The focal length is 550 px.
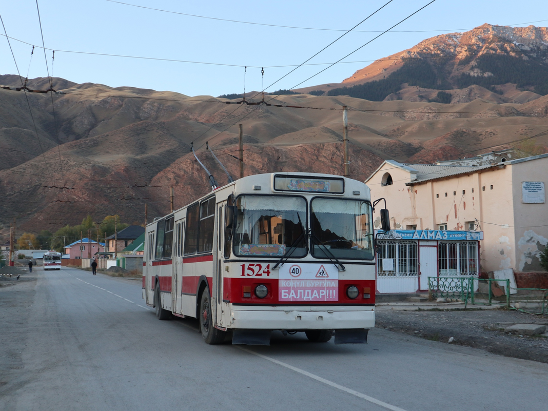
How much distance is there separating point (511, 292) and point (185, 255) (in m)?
20.8

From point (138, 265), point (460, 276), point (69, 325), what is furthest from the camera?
point (138, 265)

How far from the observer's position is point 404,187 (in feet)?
127

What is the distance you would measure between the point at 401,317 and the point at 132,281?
119 feet

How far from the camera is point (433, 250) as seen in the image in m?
26.9

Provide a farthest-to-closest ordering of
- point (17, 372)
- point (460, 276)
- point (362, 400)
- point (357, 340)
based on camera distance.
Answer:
1. point (460, 276)
2. point (357, 340)
3. point (17, 372)
4. point (362, 400)

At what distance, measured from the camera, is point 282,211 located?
9545 mm

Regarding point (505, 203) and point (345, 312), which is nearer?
point (345, 312)

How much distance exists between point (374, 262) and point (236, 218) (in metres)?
2.59

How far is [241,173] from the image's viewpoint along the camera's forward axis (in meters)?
26.0

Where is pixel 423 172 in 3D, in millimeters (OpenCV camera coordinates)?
(10724, -2392, 40041)

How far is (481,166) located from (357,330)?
35647mm

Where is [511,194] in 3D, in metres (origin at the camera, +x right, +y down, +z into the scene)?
(12.58, -0.60, 29.64)

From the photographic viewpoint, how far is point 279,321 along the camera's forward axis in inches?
357

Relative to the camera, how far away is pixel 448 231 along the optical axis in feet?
91.2

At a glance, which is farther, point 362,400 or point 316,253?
point 316,253

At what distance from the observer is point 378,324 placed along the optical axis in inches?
615

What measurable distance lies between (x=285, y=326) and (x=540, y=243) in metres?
25.0

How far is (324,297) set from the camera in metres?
9.33

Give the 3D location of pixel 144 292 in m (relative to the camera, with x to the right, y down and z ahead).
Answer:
(-4.56, 3.07, 19.41)

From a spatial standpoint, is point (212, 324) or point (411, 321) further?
point (411, 321)

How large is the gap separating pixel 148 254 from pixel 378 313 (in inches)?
313

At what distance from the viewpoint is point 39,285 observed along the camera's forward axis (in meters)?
40.6
